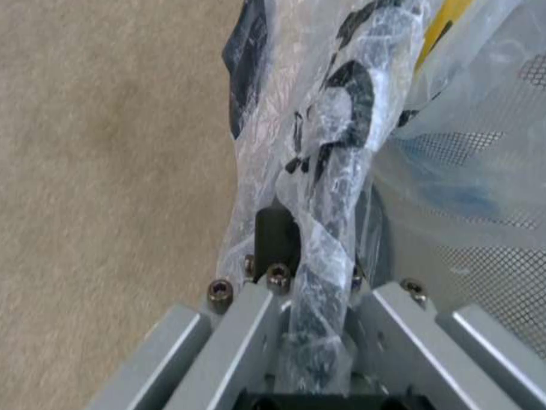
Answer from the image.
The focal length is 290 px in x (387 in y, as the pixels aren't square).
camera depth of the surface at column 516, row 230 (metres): 0.208
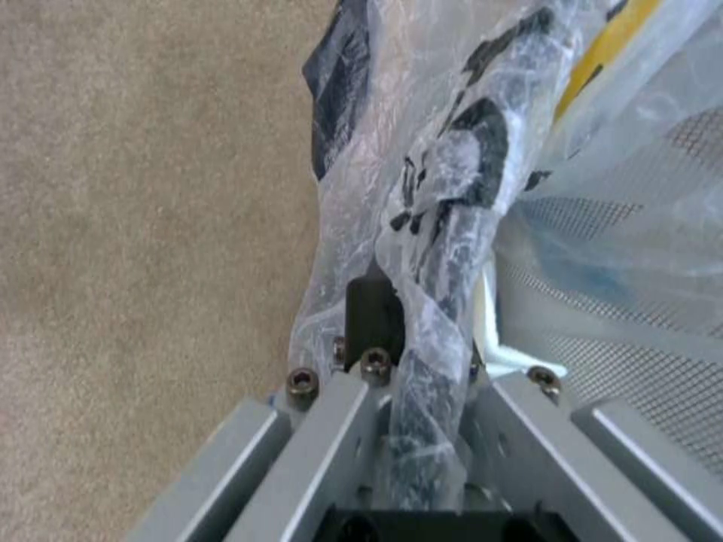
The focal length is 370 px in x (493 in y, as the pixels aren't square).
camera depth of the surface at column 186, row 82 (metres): 0.394
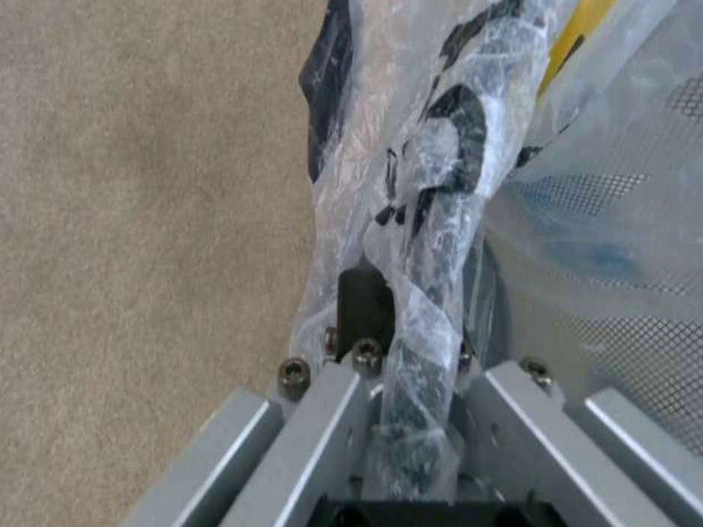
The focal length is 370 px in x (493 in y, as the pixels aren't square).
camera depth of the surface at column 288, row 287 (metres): 0.422
